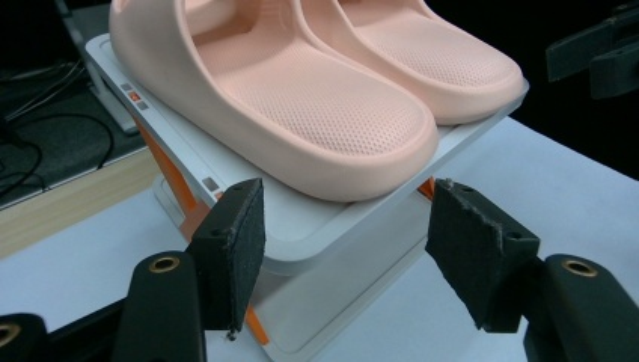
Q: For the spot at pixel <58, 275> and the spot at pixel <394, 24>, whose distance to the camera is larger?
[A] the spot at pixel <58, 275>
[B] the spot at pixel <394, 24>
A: A
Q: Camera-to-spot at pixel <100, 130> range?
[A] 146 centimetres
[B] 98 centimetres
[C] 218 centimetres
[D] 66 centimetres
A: A
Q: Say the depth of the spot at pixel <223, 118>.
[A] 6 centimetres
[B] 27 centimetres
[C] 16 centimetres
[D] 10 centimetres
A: C
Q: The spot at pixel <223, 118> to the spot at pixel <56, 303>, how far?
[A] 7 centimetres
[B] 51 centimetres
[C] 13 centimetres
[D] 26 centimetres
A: D
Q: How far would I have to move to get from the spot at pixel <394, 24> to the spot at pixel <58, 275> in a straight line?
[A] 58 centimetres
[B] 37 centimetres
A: B
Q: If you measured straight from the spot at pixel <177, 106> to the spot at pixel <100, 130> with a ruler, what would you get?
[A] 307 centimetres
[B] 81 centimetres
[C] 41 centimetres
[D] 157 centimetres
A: D
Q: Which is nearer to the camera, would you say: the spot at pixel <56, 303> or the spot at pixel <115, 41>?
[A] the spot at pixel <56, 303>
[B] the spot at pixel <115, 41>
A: B
